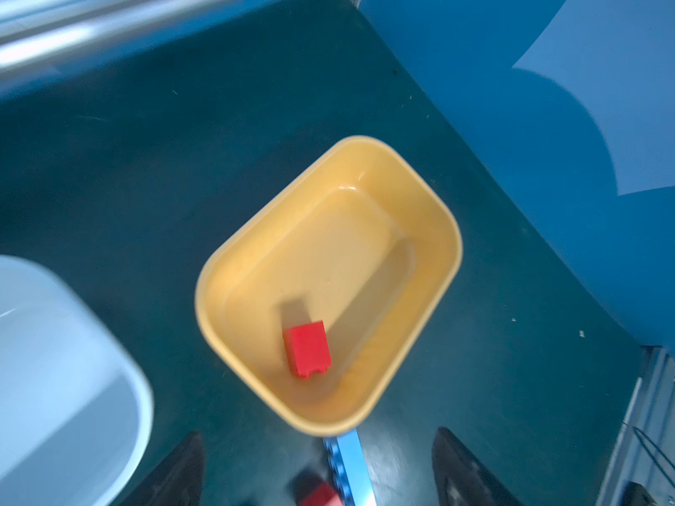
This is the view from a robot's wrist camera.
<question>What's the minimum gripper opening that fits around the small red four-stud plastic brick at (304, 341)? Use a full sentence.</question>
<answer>The physical width of the small red four-stud plastic brick at (304, 341) comes out to 36 mm.</answer>
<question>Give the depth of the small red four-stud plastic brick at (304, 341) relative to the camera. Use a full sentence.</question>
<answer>The small red four-stud plastic brick at (304, 341) is at a depth of 245 mm.</answer>
